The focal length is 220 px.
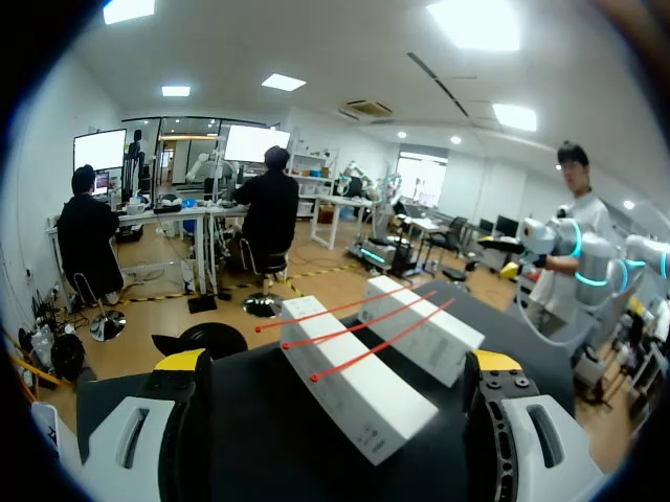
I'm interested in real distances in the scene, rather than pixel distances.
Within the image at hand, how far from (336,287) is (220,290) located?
3.820ft

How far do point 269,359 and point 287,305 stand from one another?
11.7 centimetres

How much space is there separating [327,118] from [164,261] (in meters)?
4.35

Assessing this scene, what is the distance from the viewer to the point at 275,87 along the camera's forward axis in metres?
2.82

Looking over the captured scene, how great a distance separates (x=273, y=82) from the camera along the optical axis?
2.61 m

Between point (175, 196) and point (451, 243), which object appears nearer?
point (175, 196)

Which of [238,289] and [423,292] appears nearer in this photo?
[423,292]

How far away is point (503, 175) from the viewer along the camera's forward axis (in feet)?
11.99

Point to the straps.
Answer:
(352, 327)

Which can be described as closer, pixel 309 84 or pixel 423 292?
pixel 423 292

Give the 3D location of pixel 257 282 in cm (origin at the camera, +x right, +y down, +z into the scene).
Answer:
(-81.1, 24.0, 205.9)

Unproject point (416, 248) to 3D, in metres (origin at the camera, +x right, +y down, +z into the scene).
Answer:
(1.440, -0.189, 4.031)

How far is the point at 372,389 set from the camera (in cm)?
21.8

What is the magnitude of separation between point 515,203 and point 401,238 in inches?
127.64

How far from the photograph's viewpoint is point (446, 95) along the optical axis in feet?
7.03

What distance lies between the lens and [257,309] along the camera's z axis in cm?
166.3

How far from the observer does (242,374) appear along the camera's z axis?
0.31 metres

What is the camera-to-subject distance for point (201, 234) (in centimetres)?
148.2
